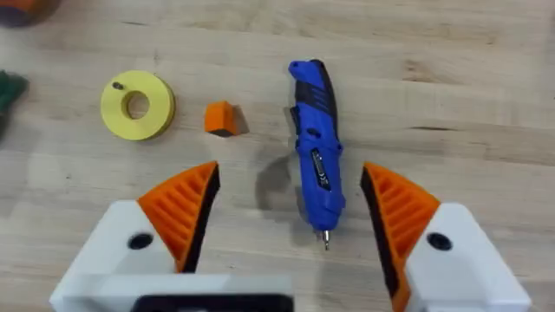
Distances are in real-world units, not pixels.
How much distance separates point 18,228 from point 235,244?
289 millimetres

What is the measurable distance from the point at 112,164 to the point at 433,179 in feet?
1.371

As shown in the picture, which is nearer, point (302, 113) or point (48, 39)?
point (302, 113)

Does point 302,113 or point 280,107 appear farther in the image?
point 280,107

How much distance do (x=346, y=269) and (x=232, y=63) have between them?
0.305 meters

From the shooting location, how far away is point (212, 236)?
411mm

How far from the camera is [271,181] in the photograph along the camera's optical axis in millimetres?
411

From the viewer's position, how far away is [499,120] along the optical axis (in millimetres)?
405

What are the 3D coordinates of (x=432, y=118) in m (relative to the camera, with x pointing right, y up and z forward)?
(0.195, 0.043, 0.408)

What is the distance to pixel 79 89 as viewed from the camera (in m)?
0.422

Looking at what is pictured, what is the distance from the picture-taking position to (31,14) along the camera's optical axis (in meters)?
0.415

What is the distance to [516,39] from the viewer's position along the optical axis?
0.408m

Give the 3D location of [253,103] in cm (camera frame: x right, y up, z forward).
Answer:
(-3.6, 6.3, 41.5)

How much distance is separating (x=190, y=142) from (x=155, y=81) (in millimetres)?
88

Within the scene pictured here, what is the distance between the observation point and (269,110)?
414 mm

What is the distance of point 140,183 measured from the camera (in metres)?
0.416

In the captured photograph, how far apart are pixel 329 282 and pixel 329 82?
25.2 cm

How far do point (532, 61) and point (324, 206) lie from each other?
32.9cm

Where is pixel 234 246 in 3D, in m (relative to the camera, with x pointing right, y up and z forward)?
(-0.060, -0.124, 0.410)

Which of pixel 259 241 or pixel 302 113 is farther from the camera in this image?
pixel 259 241

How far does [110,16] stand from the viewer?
16.66 inches
